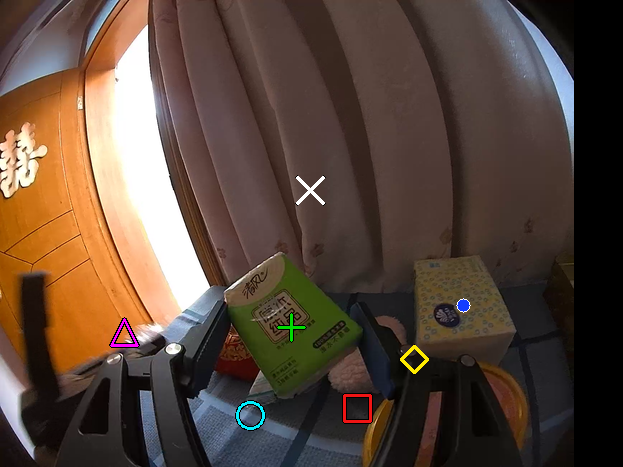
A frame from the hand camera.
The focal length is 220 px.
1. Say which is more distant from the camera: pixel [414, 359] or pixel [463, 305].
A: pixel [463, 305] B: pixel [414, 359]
A: pixel [463, 305]
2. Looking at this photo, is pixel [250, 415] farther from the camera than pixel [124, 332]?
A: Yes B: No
B: No
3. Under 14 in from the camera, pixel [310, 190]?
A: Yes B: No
A: Yes
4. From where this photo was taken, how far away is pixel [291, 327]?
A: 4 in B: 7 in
A: 4 in
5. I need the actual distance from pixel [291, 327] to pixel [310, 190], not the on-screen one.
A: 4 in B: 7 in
B: 7 in
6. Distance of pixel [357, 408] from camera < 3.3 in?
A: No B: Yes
A: No
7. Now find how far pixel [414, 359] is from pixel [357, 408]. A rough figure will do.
5 in
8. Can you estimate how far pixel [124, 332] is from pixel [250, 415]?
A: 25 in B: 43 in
B: 43 in
